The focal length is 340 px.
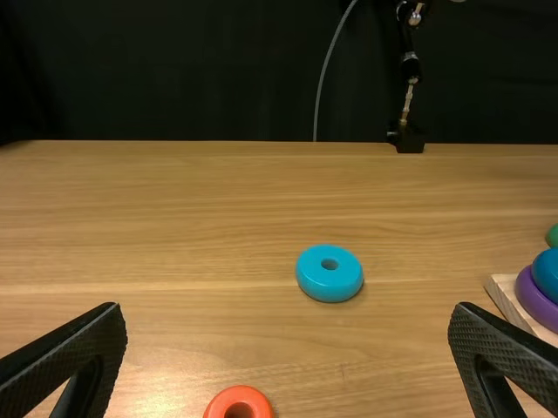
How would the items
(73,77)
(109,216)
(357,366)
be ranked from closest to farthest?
(357,366) → (109,216) → (73,77)

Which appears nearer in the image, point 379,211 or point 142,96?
point 379,211

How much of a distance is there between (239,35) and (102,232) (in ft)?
1.32

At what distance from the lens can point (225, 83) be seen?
2.027 ft

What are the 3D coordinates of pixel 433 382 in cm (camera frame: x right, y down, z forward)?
(10.7, 12.4, 23.8)

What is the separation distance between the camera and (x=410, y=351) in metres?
0.26

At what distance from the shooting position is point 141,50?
58.2 cm

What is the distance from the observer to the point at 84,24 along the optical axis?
22.00 inches

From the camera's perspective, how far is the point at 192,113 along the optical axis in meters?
0.64

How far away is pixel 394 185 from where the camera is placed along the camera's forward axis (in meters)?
0.49

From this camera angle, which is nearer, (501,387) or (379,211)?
(501,387)

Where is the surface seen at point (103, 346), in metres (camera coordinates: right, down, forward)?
(-0.037, 0.029, 0.071)

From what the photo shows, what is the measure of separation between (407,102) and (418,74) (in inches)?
1.88

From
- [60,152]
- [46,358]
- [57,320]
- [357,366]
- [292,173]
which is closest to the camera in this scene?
[46,358]

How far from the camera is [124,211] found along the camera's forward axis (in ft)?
1.34

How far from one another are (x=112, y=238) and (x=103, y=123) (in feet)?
1.23

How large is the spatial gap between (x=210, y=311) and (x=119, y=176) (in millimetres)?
291

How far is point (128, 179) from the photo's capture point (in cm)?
47.5

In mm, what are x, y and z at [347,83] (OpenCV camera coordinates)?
(121, -230, 629)

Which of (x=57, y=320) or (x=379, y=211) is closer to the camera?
(x=57, y=320)

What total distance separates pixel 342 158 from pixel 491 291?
1.033 feet

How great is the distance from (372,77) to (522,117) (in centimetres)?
35.6

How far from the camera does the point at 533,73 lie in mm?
670
